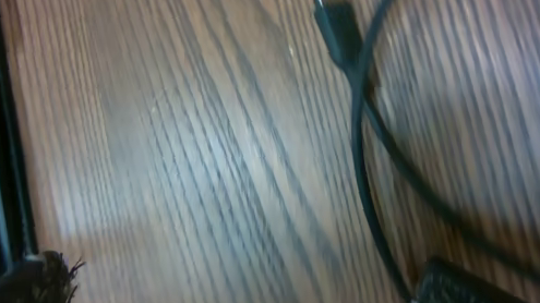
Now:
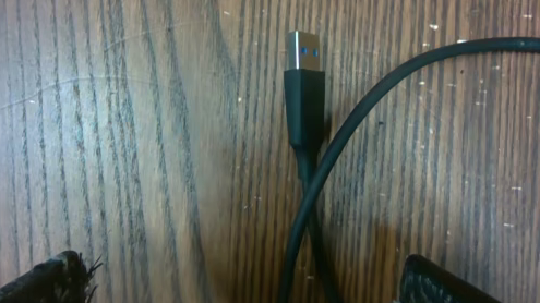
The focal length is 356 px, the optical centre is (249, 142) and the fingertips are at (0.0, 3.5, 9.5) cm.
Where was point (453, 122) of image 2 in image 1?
out of view
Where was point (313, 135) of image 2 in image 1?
[350, 47]
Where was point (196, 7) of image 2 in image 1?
out of view
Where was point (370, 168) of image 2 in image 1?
[418, 64]
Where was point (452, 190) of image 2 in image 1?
[508, 53]
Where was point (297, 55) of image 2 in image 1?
out of view
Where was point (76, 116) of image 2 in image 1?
[182, 109]
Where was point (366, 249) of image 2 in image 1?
[437, 136]
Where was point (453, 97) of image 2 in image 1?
out of view
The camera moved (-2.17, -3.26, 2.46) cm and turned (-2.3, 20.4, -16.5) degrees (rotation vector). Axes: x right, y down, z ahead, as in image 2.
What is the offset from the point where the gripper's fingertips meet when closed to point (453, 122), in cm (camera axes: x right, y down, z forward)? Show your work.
In image 1: out of view, so can't triangulate
Estimated depth ≈ 12.2 cm
Right of the camera = (x − centre x) × depth ÷ focal length = (453 − 249) × 12.2 ÷ 356 = 7.0 cm
Down from the camera = (y − centre y) × depth ÷ focal length = (122 − 142) × 12.2 ÷ 356 = -0.7 cm
From the fingertips = (right, down, depth) − fingertips = (7.0, -0.7, 12.2) − (0.0, 3.5, 9.5) = (7.0, -4.2, 2.7) cm
Between the fingers? no
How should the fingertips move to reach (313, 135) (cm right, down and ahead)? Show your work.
In image 1: (350, 47)
Lens distortion: small
Corrected for the turn = (350, 47) rotated by (2.3, -20.4, 16.5) degrees = (246, 50)
Shift in y = 50 − 135 = -85 px
Pixels from centre = 50 − 142 = -92 px
Depth = (focal length × move down − pixels from centre × move ahead) ÷ shift = (356 × (-3.26) − (-92) × 2.46) ÷ (-85) = (-1160.56 − (-226.32)) ÷ (-85) = -934.24 ÷ (-85) = 11.0 cm
Right of the camera = (x − centre x) × depth ÷ focal length = (313 − 249) × 11.0 ÷ 356 = 2.0 cm
Down from the camera = (y − centre y) × depth ÷ focal length = (135 − 142) × 11.0 ÷ 356 = -0.2 cm
From the fingertips = (right, down, depth) − fingertips = (2.0, -0.2, 11.0) − (0.0, 3.5, 9.5) = (2.0, -3.7, 1.5) cm
Between the fingers? no
